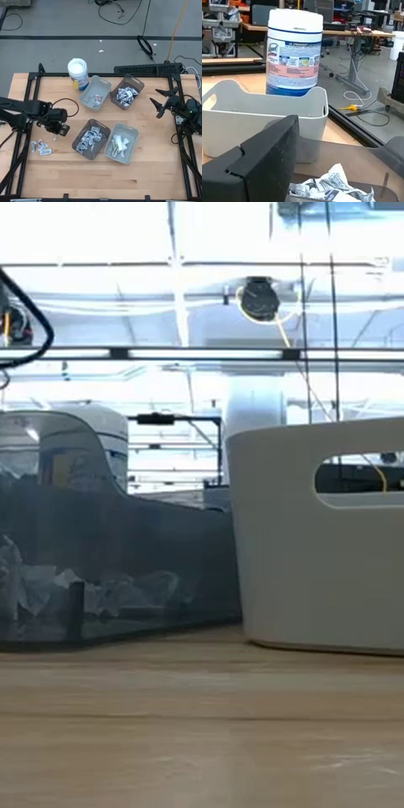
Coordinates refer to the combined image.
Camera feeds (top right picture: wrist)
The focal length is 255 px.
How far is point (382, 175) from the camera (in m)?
0.393
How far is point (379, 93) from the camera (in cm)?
306.9
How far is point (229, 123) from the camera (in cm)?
37.3
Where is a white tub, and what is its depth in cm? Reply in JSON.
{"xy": [294, 53], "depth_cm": 49.1}
